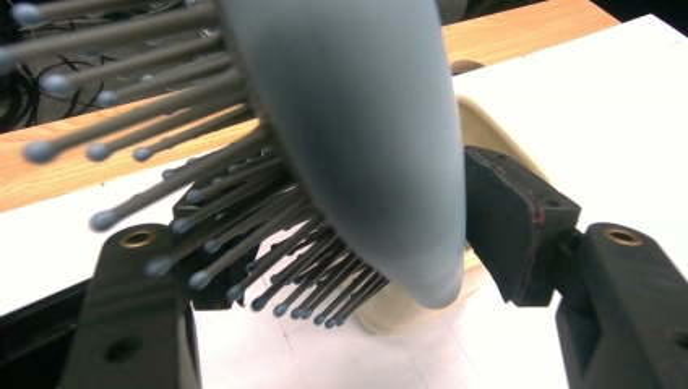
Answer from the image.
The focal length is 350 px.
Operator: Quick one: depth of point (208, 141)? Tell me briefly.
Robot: It's 291 millimeters away.
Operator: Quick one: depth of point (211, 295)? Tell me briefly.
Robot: It's 84 millimeters away.
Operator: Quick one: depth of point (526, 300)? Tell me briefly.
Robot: It's 86 millimeters away.
